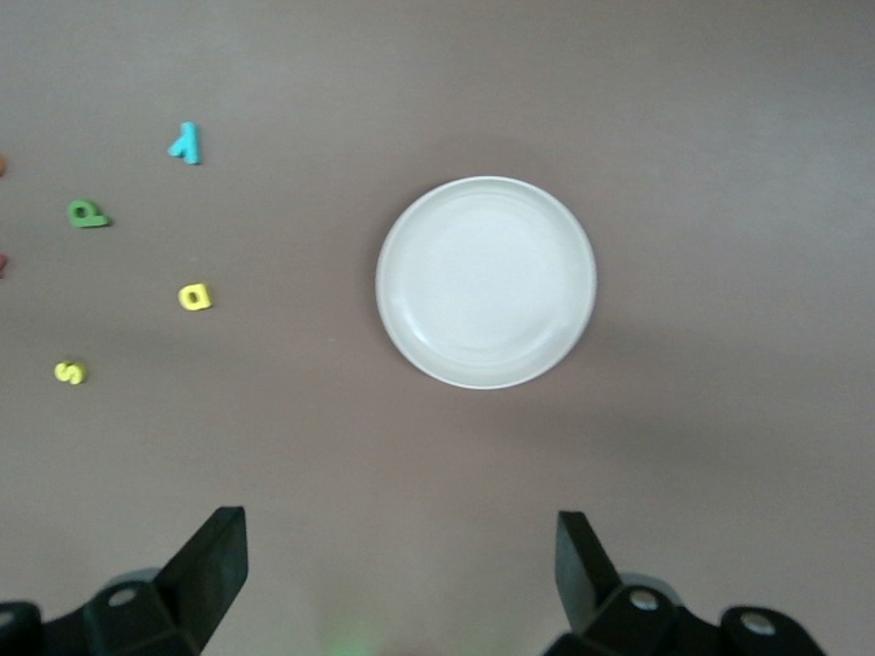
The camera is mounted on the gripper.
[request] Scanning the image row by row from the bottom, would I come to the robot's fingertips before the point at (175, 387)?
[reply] yes
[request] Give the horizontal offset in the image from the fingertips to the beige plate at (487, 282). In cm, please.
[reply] 5.8 cm right
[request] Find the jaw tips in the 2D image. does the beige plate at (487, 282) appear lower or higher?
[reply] higher
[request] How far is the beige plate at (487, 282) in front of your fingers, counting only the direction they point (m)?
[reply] approx. 0.349 m
